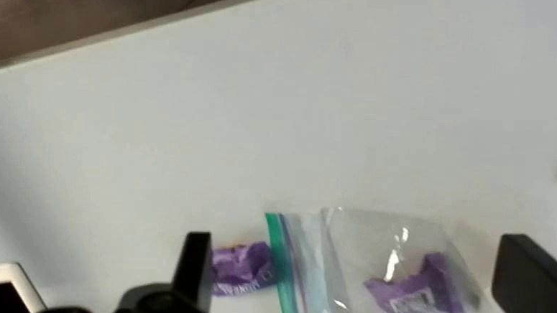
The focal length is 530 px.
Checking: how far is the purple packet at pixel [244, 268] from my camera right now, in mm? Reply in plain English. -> The depth is 401 millimeters.
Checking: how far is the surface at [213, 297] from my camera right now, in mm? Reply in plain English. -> The depth is 437 millimeters.
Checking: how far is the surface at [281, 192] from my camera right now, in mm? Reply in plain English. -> The depth is 381 millimeters.
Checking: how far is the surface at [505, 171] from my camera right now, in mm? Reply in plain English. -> The depth is 351 millimeters.
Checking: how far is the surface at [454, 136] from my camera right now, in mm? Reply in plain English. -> The depth is 344 millimeters.
